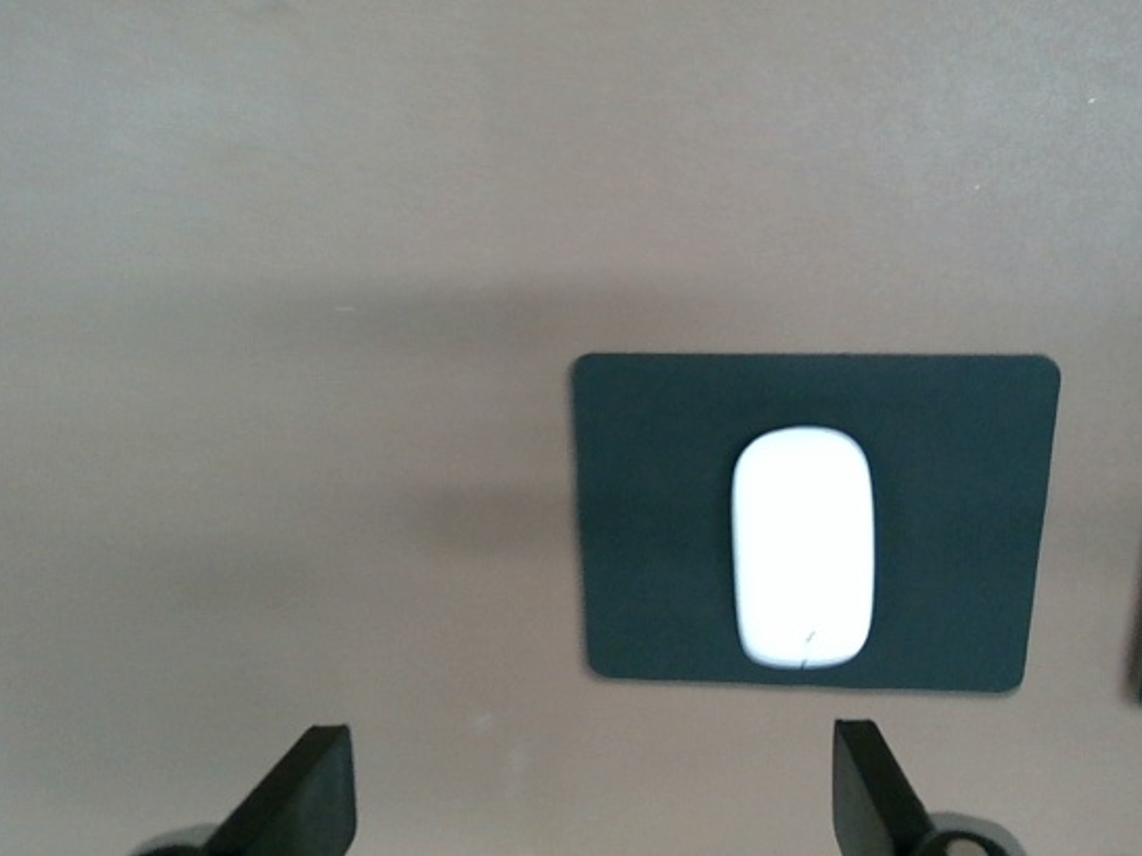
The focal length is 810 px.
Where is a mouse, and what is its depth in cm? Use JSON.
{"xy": [804, 547], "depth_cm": 34.8}
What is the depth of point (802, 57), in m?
0.311
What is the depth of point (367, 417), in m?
0.371
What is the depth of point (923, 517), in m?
0.359
